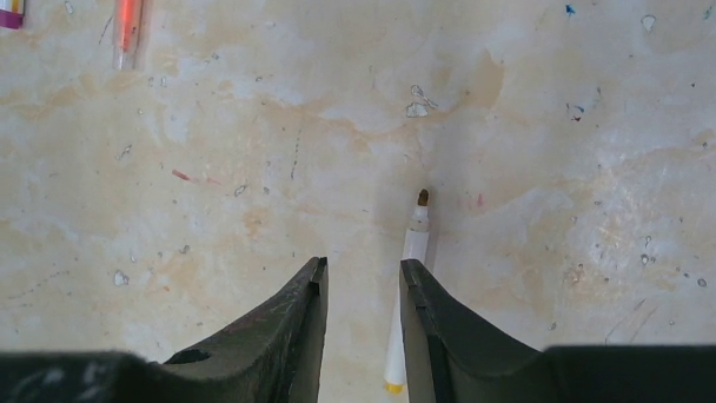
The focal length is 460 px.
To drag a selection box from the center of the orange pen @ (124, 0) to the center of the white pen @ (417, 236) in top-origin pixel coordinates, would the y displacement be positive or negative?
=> positive
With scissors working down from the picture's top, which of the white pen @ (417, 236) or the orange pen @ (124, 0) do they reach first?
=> the orange pen
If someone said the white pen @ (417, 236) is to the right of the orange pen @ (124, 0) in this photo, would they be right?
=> yes
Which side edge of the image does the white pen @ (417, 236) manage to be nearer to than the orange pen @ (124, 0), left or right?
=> right
